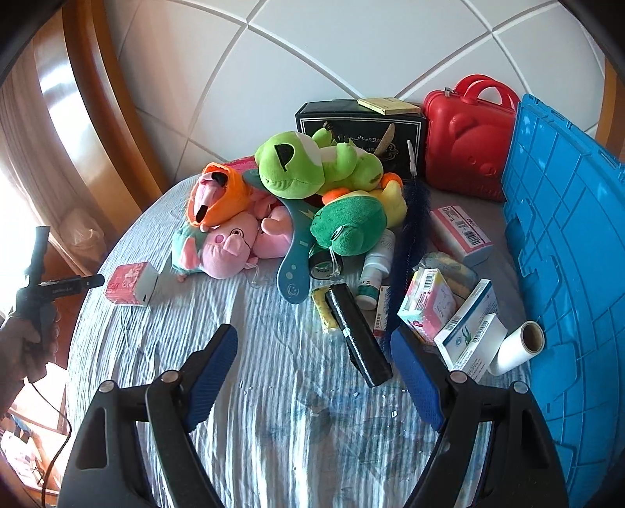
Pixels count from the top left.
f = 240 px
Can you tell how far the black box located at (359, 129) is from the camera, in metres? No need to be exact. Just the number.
0.44

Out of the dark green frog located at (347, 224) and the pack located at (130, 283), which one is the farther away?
pack

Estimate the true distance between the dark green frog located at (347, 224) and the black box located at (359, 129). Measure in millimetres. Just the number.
277

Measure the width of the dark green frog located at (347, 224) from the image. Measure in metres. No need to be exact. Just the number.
0.11

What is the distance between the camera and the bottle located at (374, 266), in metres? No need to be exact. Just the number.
0.36

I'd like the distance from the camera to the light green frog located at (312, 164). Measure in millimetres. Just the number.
315

